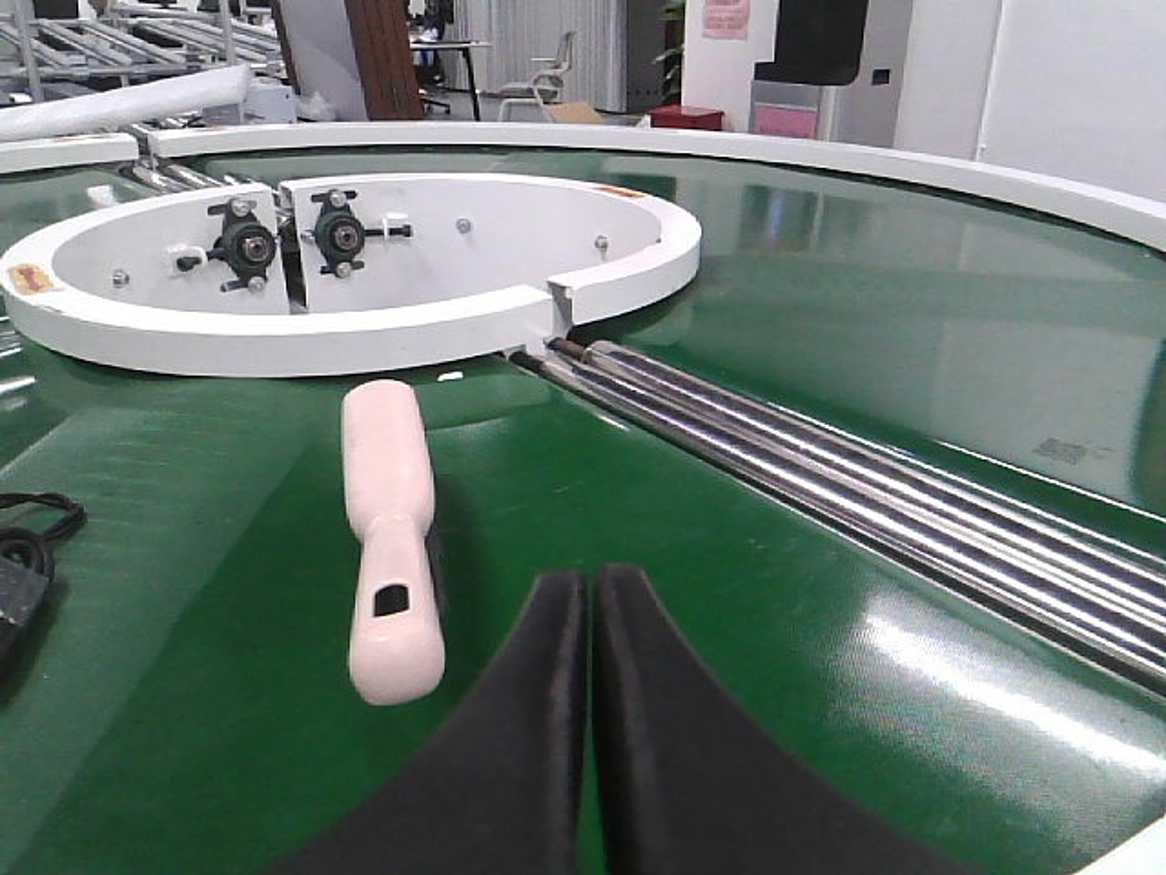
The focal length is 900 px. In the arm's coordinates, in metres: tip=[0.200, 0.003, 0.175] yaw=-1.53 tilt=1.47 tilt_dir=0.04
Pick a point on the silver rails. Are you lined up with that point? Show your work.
Silver rails: at (877, 491)
Where the gripper would land if lowered straight down: below the picture
Offset right in the picture ≈ 0.163 m
Offset up in the picture ≈ 0.325 m
Picture right, in the arm's axes = (cos(yaw), sin(yaw)) = (cos(-1.53), sin(-1.53)) = (0.041, -0.999)
Picture up, in the arm's axes = (-sin(yaw), cos(yaw)) = (0.999, 0.041)
Move = offset right × picture right + offset up × picture up = 0.163 × (0.041, -0.999) + 0.325 × (0.999, 0.041) = (0.331, -0.150) m
New position = tip + move = (0.200, 0.003) + (0.331, -0.150) = (0.531, -0.147) m
Length of the move = √(0.331² + (-0.150)²) = 0.363 m
Lined up (within 0.02 m)? 0.363 ≥ 0.02, so no
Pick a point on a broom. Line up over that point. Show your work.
Broom: at (394, 531)
Where the gripper would land if lowered straight down: below the picture
Offset right in the picture ≈ -0.070 m
Offset up in the picture ≈ 0.183 m
Picture right, in the arm's axes = (cos(yaw), sin(yaw)) = (cos(-1.53), sin(-1.53)) = (0.041, -0.999)
Picture up, in the arm's axes = (-sin(yaw), cos(yaw)) = (0.999, 0.041)
Move = offset right × picture right + offset up × picture up = -0.070 × (0.041, -0.999) + 0.183 × (0.999, 0.041) = (0.180, 0.077) m
New position = tip + move = (0.200, 0.003) + (0.180, 0.077) = (0.380, 0.080) m
Length of the move = √(0.180² + 0.077²) = 0.196 m
Lined up to begin with (within 0.02 m)? 0.196 ≥ 0.02, so no
